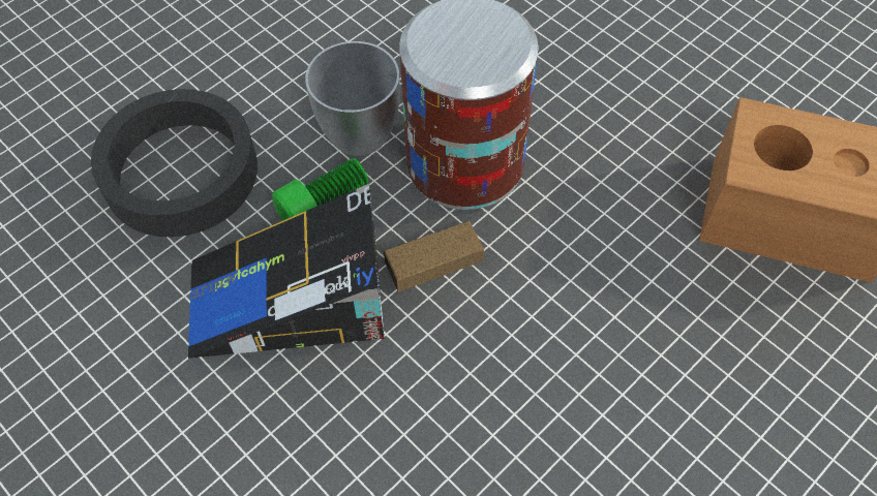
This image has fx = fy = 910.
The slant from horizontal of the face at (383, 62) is 89 deg.
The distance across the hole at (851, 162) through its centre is 0.8 inches.
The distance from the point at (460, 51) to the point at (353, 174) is 4.3 inches.
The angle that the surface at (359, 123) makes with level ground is 88 deg.
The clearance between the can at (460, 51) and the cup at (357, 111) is 0.3 inches.
